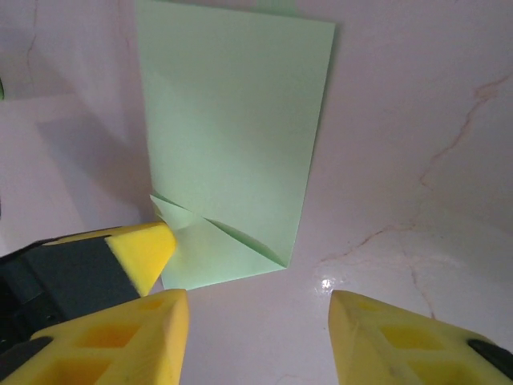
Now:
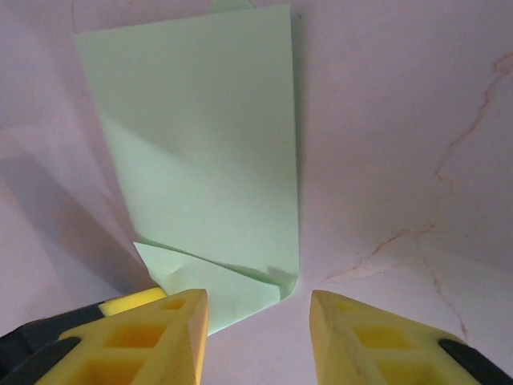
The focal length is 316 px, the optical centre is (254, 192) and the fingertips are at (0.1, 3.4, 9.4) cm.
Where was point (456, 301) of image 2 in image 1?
[428, 292]
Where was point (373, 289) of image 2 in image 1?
[360, 275]
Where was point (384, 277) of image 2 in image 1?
[369, 264]
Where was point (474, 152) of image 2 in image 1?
[454, 165]
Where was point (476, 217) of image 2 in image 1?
[451, 221]
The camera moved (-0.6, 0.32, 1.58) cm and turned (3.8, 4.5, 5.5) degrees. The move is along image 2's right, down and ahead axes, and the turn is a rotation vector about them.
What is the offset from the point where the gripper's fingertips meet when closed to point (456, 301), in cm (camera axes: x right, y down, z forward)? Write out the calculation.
Same point in image 1: (428, 292)
Lens distortion: small
Corrected for the turn = (428, 292) rotated by (-3.8, -4.5, -5.5) degrees = (410, 295)
Disparity in x = 410 - 456 = -46 px
Pixels from centre = 410 - 254 = 156 px
Depth = (focal length × move right - pixels from centre × move ahead) / disparity = (316 × (-0.6) - 156 × 1.58) / (-46) = (-189.6 - 246.48) / (-46) = -436.08 / (-46) = 9.5 cm
Right of the camera = (x - centre x) × depth / focal length = (456 - 254) × 9.5 / 316 = 6.1 cm
Down from the camera = (y - centre y) × depth / focal length = (301 - 192) × 9.5 / 316 = 3.3 cm
From the fingertips = (right, down, depth) - fingertips = (6.1, 3.3, 9.5) - (0.1, 3.4, 9.4) = (6.0, -0.1, 0.1) cm
Between the fingers? no
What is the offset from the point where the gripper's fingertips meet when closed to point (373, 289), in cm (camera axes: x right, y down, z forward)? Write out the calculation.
Same point in image 1: (360, 275)
Lens distortion: small
Corrected for the turn = (360, 275) rotated by (-3.8, -4.5, -5.5) degrees = (343, 286)
Disparity in x = 343 - 373 = -30 px
Pixels from centre = 343 - 254 = 89 px
Depth = (focal length × move right - pixels from centre × move ahead) / disparity = (316 × (-0.6) - 89 × 1.58) / (-30) = (-189.6 - 140.62) / (-30) = -330.22 / (-30) = 11.0 cm
Right of the camera = (x - centre x) × depth / focal length = (373 - 254) × 11.0 / 316 = 4.1 cm
Down from the camera = (y - centre y) × depth / focal length = (289 - 192) × 11.0 / 316 = 3.4 cm
From the fingertips = (right, down, depth) - fingertips = (4.1, 3.4, 11.0) - (0.1, 3.4, 9.4) = (4.0, 0.0, 1.6) cm
Between the fingers? maybe
